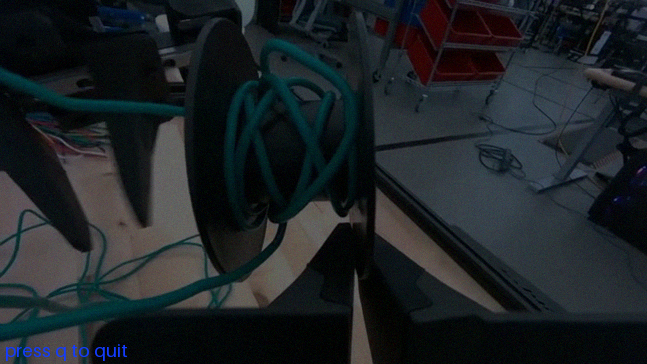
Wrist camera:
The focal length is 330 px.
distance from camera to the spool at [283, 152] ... 0.1 m.
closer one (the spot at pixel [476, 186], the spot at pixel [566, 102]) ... The spot at pixel [476, 186].
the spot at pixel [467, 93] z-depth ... 3.7 m.
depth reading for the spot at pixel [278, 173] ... 0.1 m.
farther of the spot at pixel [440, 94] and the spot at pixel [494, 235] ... The spot at pixel [440, 94].
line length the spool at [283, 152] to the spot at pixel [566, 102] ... 5.0 m.
